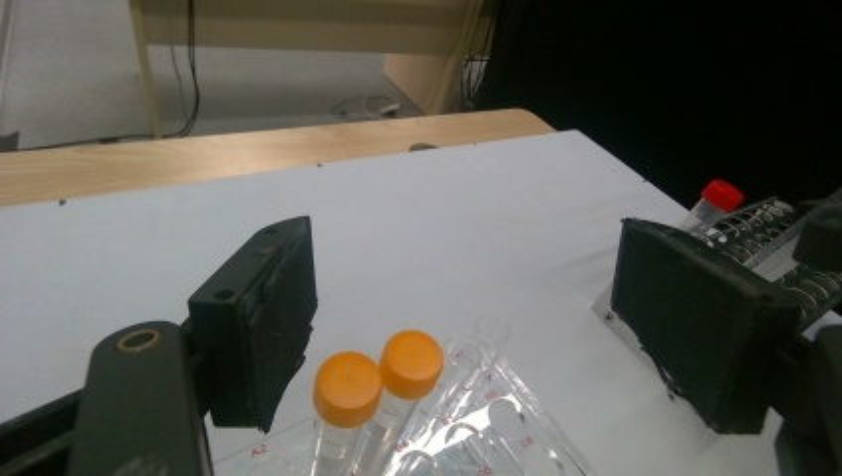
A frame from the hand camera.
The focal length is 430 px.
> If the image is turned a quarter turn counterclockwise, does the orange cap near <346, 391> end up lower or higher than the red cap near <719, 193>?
lower
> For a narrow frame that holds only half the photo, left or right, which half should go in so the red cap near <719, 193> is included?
right
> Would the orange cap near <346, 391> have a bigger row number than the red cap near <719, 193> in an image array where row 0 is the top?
yes
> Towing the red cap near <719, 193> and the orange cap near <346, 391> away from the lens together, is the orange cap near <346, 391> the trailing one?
yes
